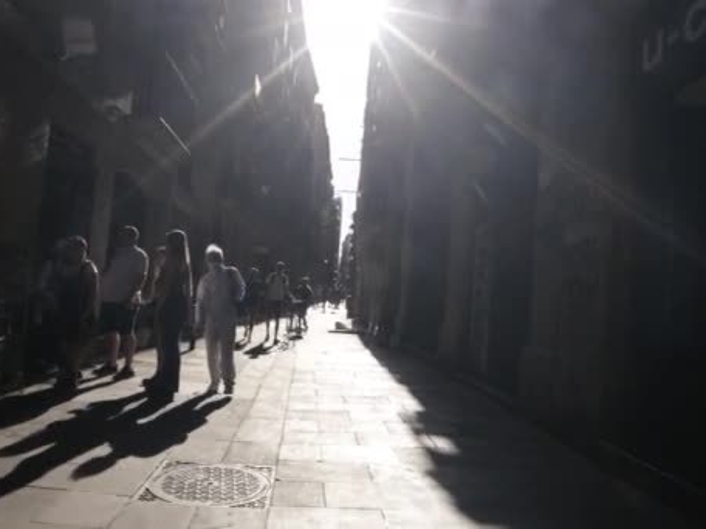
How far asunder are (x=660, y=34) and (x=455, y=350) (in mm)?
7353

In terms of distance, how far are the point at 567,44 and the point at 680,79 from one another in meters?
2.20

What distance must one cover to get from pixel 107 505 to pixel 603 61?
5.89 metres

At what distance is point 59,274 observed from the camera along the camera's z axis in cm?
731

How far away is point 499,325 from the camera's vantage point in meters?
9.80

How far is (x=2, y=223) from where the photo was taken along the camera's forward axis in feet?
21.5

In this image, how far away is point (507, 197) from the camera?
10.2 metres

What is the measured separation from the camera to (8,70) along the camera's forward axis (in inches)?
259

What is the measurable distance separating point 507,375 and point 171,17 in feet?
31.6

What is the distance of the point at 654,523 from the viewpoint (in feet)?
12.7

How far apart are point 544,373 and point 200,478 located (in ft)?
13.7

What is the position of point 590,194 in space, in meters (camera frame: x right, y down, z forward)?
(2.39, -0.71, 6.38)

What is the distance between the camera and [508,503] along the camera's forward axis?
3.94 metres

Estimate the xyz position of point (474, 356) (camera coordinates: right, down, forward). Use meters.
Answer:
(2.10, 1.60, 10.86)

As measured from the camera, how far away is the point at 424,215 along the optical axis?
17.1 metres

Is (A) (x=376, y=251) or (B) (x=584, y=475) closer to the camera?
(B) (x=584, y=475)

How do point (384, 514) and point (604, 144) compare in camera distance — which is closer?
point (384, 514)

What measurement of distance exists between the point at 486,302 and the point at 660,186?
4.87m

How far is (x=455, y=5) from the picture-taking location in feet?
43.8

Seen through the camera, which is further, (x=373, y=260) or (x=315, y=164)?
(x=315, y=164)

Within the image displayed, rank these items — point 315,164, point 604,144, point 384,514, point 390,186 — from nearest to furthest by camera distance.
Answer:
point 384,514 → point 604,144 → point 390,186 → point 315,164

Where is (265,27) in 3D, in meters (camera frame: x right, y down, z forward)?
(-3.75, -10.16, 26.19)

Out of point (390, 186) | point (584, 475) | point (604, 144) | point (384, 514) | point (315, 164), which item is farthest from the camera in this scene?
point (315, 164)
